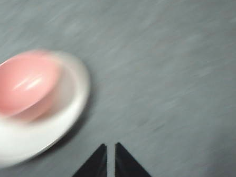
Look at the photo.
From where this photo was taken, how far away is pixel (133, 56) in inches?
Pixel (133, 56) sits about 17.1 inches away.
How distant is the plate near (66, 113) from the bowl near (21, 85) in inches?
Best guess: 4.1 inches.
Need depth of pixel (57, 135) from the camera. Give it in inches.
The camera is 13.8 inches from pixel (57, 135).
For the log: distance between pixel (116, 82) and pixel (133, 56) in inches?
About 2.5 inches apart.
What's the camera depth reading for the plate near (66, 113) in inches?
It's about 14.7 inches away.
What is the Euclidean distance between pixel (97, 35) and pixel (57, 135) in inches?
I get 9.1 inches.
